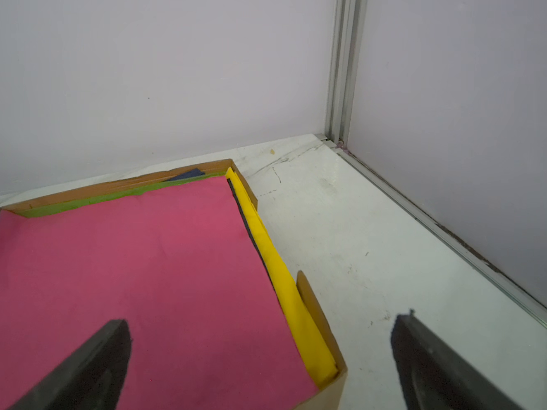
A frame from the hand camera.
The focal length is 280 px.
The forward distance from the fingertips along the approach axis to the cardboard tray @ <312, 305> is 53 millimetres.
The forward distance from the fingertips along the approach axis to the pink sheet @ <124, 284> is 67 millimetres.
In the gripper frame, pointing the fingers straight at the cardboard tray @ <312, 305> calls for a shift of 31 millimetres right and 51 millimetres down.
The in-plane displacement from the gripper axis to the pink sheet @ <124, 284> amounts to 87 millimetres left and 52 millimetres down.
